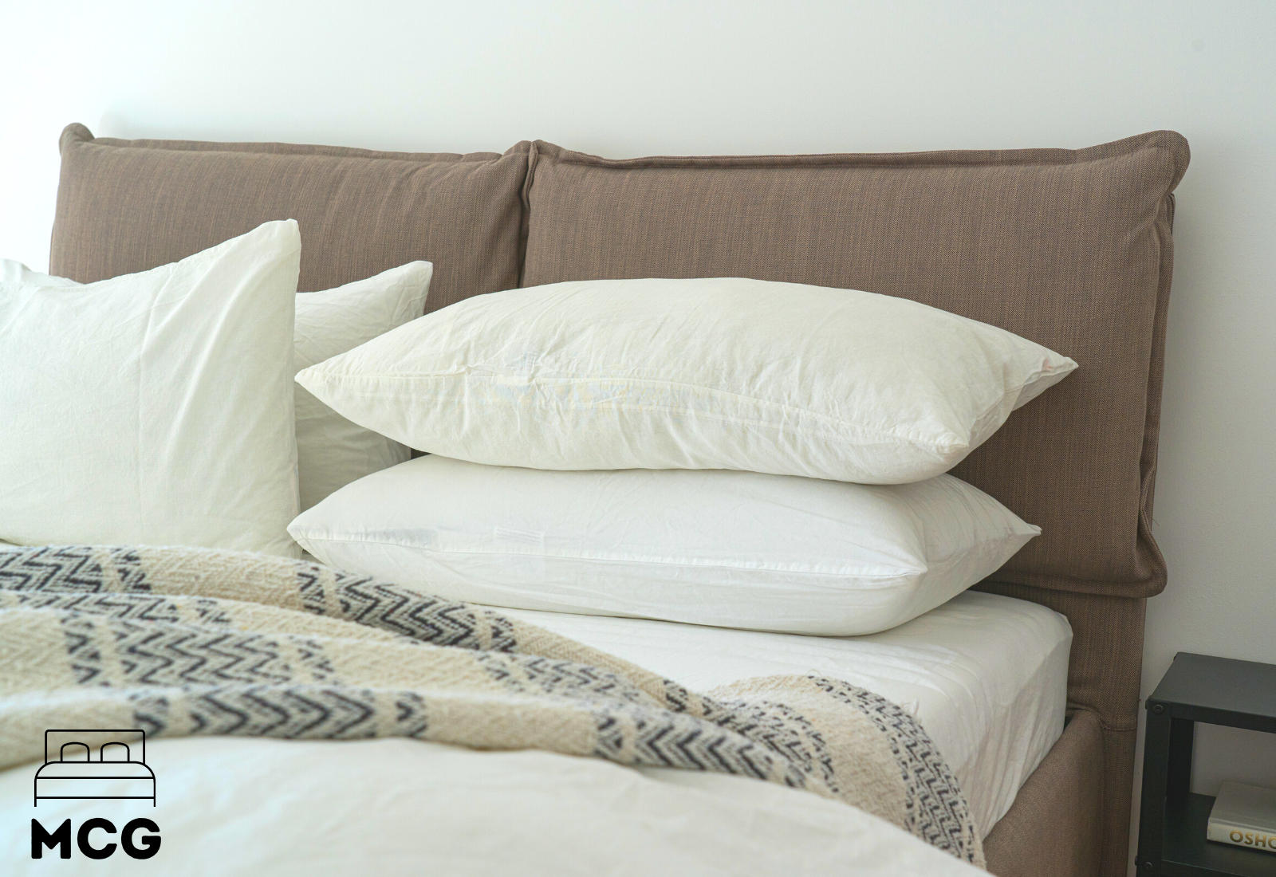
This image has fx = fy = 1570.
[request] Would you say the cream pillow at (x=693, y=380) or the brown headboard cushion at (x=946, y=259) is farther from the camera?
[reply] The brown headboard cushion.
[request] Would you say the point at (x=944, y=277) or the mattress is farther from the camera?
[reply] The point at (x=944, y=277).
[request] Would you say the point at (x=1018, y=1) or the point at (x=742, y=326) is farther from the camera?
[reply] The point at (x=1018, y=1).
